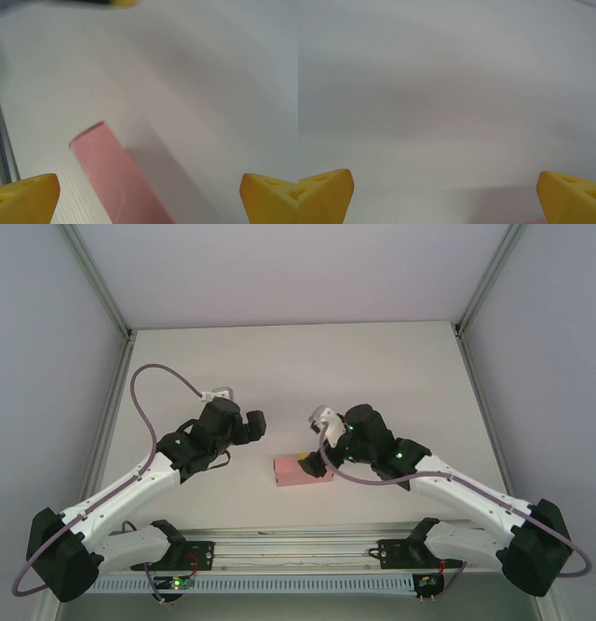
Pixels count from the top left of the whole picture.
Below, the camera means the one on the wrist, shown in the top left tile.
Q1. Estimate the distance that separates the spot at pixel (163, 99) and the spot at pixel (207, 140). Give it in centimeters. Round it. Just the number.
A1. 10

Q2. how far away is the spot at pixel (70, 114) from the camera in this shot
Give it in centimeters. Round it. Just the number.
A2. 31

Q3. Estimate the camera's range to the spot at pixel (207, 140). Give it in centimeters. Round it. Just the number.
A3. 27

